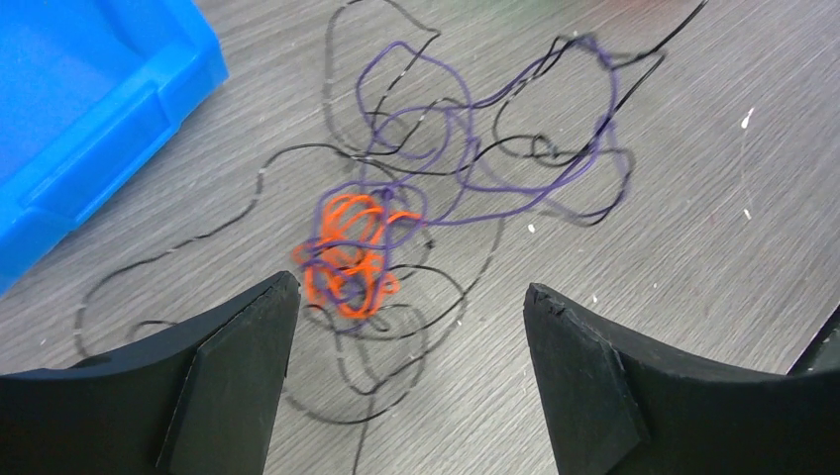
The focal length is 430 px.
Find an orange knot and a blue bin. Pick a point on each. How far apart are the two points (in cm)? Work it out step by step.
Orange knot: pixel (342, 269), depth ~ 24.6 cm
Blue bin: pixel (112, 63), depth ~ 24.7 cm
Difference across the image ~ 18.0 cm
Depth difference = 24.7 - 24.6 = 0.1 cm
Total distance = sqrt(difference across the image**2 + depth difference**2) = sqrt(18.0**2 + 0.1**2) = 18.0 cm
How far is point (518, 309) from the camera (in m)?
0.265
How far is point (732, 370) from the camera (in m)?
0.072
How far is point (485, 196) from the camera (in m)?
0.281
